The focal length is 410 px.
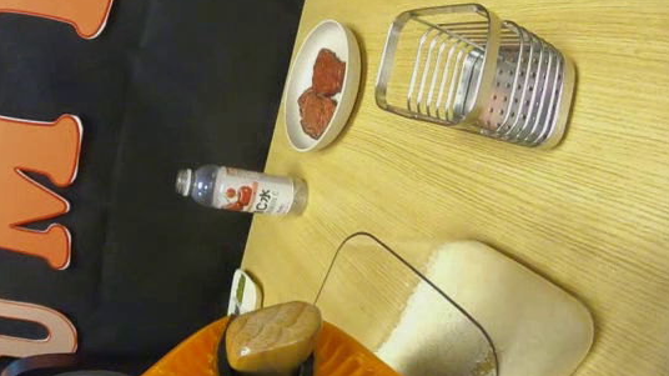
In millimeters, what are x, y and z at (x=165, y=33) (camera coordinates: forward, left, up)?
(656, 316, 334)

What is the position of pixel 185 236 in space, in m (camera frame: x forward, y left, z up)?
(0.805, 0.313, -0.124)

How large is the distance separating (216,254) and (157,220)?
0.526 feet

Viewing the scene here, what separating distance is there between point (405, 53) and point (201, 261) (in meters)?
0.67

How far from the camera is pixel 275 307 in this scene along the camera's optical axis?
0.12 meters

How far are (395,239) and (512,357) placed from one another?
190 mm

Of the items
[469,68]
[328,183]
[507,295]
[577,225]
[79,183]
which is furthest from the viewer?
[79,183]

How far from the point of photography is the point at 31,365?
1.002ft

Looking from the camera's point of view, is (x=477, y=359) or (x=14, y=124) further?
(x=14, y=124)

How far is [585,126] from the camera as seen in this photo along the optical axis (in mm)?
216

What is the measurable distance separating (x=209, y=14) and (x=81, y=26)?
256 mm

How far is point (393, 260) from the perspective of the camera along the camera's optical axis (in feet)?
1.27

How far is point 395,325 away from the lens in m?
0.35

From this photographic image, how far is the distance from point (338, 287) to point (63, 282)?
2.132 ft

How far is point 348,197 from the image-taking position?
48.6 centimetres

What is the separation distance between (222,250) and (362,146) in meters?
0.52

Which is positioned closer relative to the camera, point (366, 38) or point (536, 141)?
point (536, 141)

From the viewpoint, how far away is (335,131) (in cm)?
49.9

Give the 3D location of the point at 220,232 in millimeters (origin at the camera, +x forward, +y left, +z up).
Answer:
(836, 244, -115)

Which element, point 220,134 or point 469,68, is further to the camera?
point 220,134

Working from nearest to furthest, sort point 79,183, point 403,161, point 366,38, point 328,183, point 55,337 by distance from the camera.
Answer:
point 403,161
point 366,38
point 328,183
point 79,183
point 55,337

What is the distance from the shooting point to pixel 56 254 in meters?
0.69

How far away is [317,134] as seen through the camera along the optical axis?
0.55m
